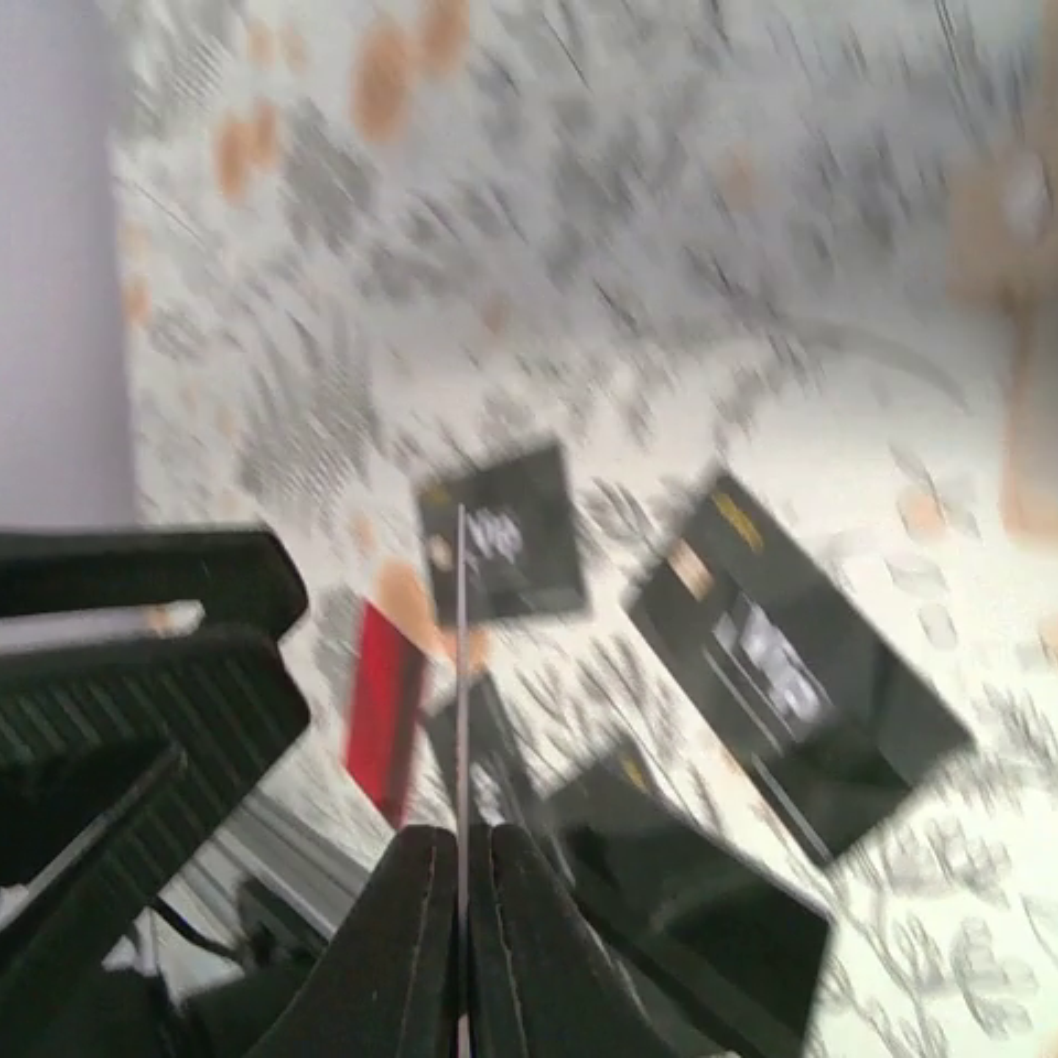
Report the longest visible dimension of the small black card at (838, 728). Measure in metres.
0.081 m.
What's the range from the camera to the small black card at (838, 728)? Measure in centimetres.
21.1 cm from the camera.
